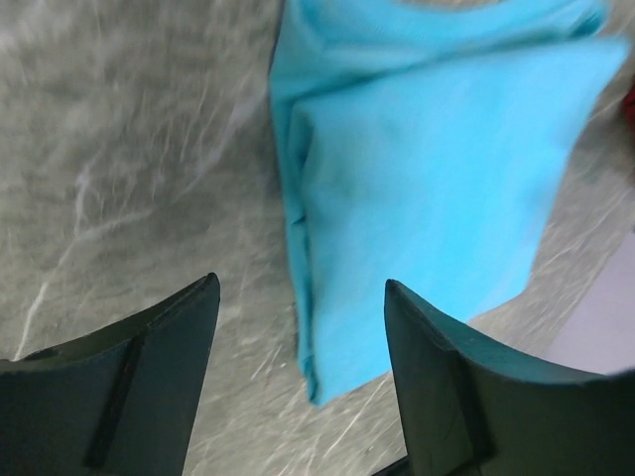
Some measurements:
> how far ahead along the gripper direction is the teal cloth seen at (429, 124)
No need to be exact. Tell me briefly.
Something like 8 cm.
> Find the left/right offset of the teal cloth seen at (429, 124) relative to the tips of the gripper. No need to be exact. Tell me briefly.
Approximately 6 cm to the right.
